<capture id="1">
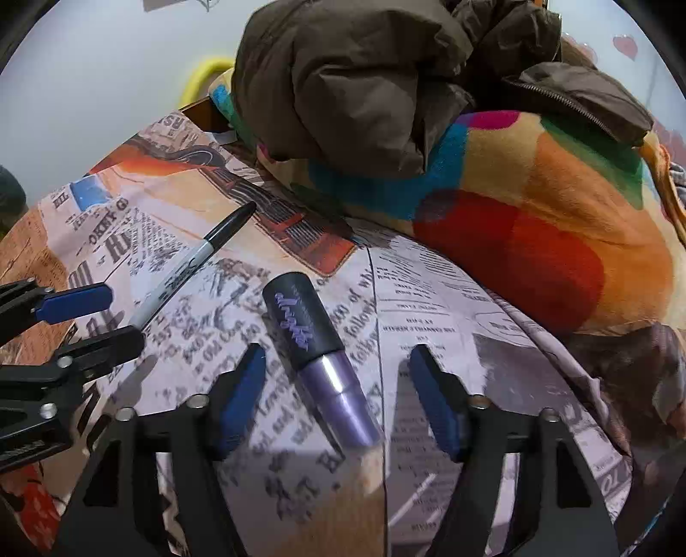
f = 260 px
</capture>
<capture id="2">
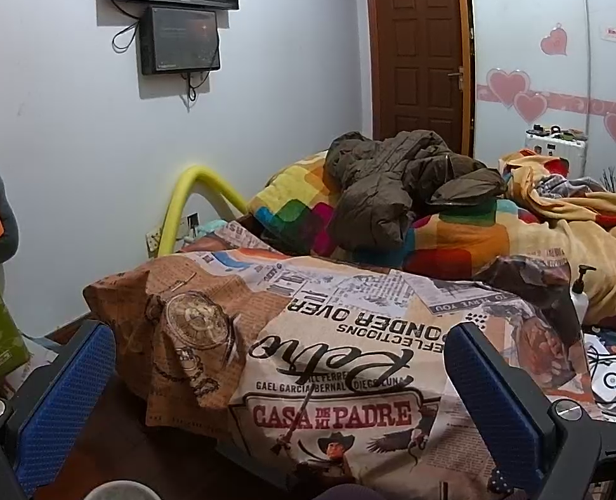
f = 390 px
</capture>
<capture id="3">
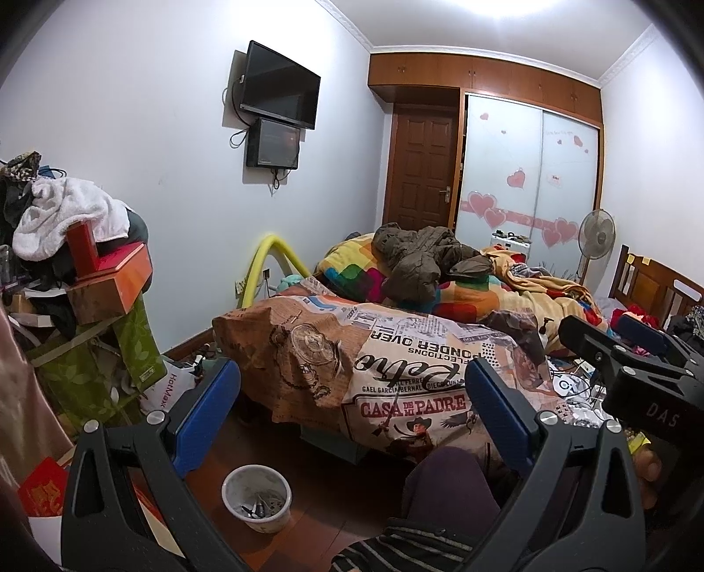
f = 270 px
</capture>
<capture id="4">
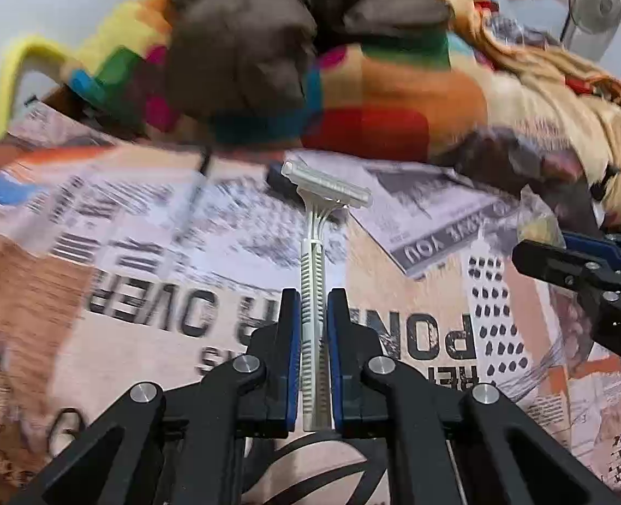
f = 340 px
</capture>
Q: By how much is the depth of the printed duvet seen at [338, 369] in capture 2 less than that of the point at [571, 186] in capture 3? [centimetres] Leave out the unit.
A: 125
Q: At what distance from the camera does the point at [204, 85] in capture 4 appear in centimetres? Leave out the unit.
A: 33
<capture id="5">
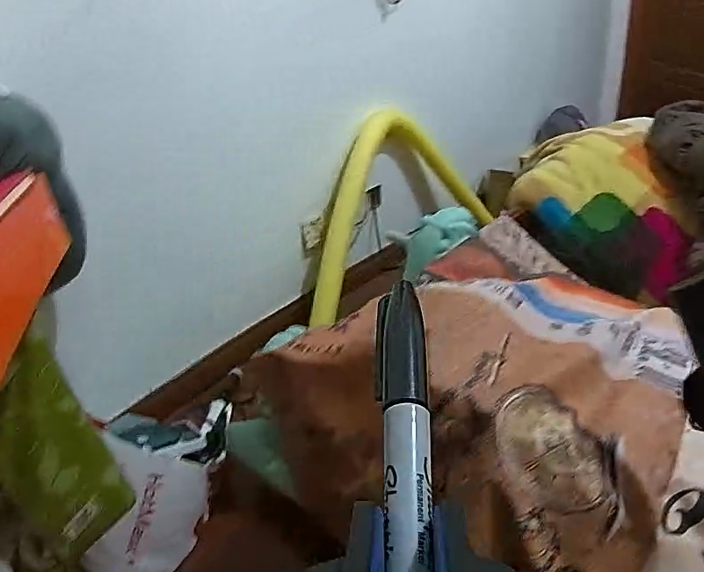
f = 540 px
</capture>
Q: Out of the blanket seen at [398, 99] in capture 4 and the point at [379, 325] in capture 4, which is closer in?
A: point at [379, 325] in capture 4
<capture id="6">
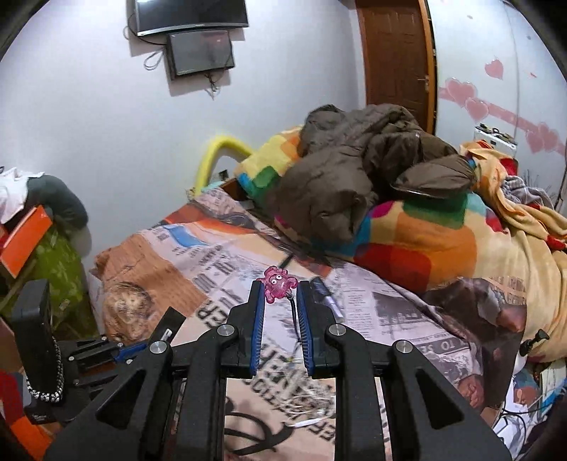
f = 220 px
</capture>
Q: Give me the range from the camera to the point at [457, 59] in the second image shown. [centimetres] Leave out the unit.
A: 265
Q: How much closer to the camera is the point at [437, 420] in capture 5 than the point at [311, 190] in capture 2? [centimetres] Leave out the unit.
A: 73
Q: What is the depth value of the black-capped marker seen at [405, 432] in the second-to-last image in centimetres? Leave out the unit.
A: 13
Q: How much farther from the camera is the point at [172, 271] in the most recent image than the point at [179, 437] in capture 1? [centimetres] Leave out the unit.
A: 38
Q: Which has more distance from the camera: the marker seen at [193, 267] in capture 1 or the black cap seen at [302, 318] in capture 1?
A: marker
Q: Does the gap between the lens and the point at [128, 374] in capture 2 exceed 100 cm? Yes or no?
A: no
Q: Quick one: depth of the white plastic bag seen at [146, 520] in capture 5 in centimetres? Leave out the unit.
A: 79
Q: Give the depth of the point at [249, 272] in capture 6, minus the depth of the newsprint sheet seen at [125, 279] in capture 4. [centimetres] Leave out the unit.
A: 17
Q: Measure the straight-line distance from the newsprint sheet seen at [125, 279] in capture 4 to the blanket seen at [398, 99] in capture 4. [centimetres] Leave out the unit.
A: 39
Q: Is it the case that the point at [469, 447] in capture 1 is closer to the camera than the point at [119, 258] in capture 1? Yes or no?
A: yes
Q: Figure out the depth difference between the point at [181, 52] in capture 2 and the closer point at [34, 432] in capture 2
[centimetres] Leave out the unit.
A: 134
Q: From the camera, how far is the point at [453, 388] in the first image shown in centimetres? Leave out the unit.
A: 8
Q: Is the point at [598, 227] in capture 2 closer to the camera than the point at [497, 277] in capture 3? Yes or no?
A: yes
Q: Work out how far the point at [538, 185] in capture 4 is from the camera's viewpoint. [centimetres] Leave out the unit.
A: 39
